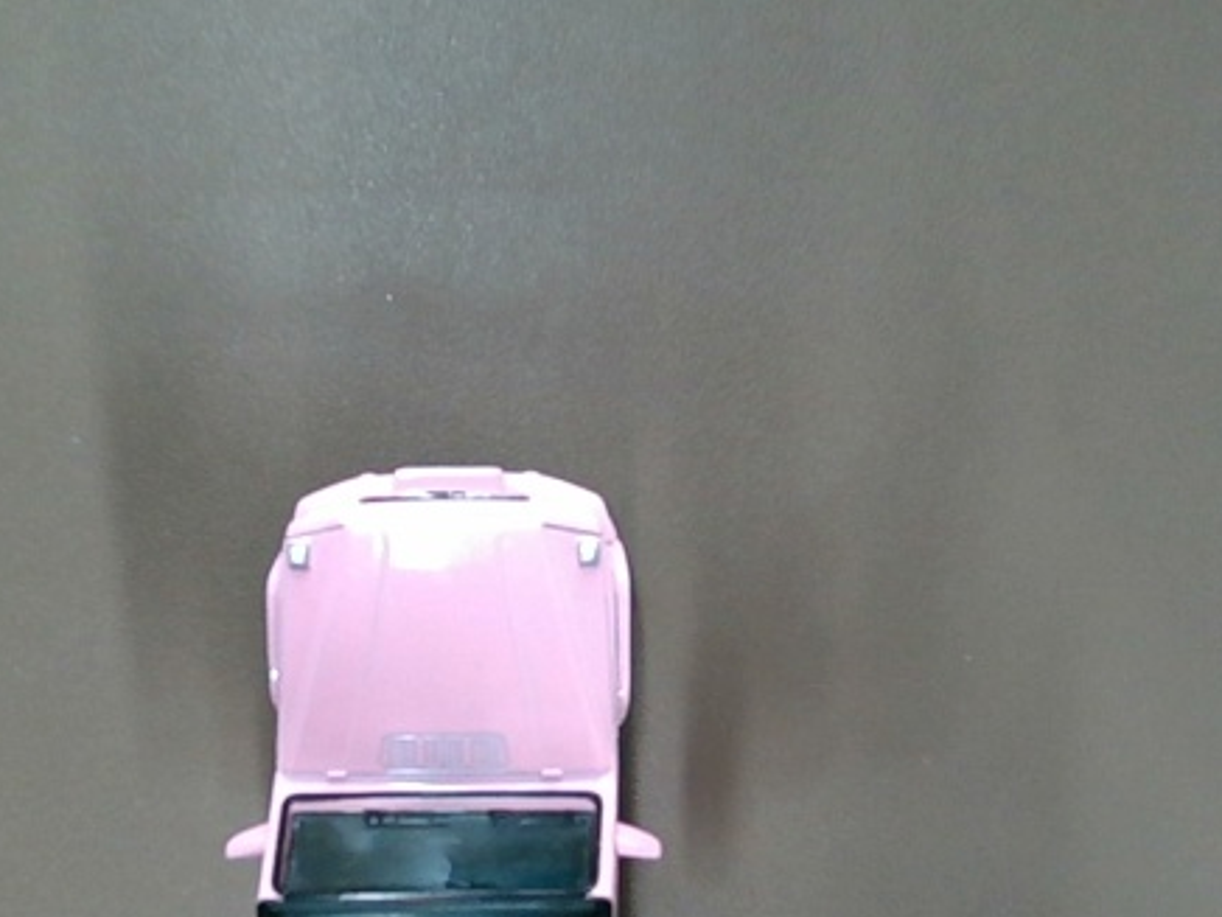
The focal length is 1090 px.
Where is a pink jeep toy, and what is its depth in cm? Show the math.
Position in the image: (441, 845)
Edges: (262, 860), (618, 860)
Apparent span = 618 - 262 = 356 px
Actual span ≈ 4.4 cm
Depth = focal length × actual span / apparent span = 1090 × 4.4 / 356 = 13.5 cm
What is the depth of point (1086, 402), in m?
0.169
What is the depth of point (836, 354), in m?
0.168
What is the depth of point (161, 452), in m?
0.171
